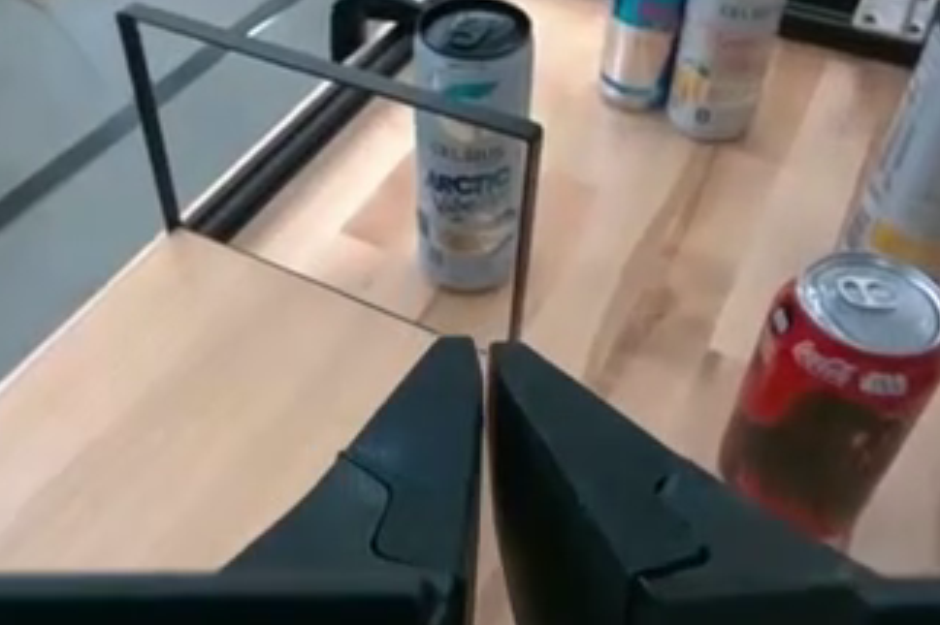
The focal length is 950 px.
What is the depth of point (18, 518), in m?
0.382
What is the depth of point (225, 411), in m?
0.420
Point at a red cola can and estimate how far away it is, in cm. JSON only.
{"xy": [848, 364], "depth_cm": 33.9}
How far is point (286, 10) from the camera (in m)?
2.409
